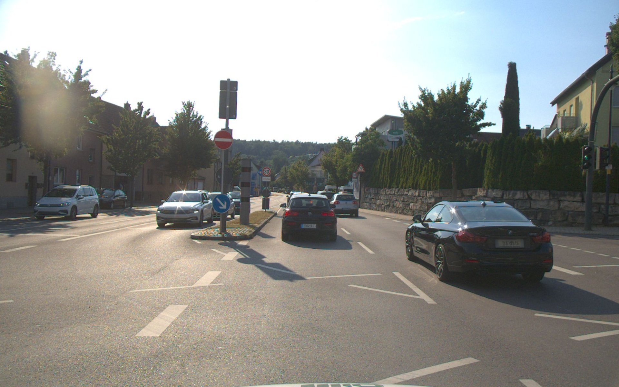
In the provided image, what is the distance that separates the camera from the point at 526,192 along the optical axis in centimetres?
2542

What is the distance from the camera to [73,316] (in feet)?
20.9

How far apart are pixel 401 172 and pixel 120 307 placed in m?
36.1

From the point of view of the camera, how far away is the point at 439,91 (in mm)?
29251

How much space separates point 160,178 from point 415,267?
5518 cm

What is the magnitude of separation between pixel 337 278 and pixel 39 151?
25.8 meters

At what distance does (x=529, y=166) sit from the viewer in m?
25.6

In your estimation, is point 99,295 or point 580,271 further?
point 580,271

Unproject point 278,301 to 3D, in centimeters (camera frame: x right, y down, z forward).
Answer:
(-51, 149, 731)

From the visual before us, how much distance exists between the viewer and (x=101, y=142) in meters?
46.3

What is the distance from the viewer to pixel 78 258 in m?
11.5

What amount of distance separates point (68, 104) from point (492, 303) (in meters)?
27.7

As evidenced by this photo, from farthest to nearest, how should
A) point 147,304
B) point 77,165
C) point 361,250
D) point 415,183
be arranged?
point 77,165, point 415,183, point 361,250, point 147,304

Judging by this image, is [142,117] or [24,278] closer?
[24,278]

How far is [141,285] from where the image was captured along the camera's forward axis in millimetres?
8538

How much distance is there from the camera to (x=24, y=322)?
606 centimetres

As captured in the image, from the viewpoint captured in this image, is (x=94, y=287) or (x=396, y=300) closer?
(x=396, y=300)

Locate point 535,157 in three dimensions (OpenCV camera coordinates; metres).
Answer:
(11.84, -1.68, 27.83)

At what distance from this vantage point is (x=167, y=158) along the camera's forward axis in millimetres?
57865

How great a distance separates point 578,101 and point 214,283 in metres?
42.3

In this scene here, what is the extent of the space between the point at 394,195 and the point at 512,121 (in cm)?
1679

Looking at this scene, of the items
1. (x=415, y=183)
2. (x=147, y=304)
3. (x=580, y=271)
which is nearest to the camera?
(x=147, y=304)

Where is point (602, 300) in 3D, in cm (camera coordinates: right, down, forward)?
(420, 153, 760)
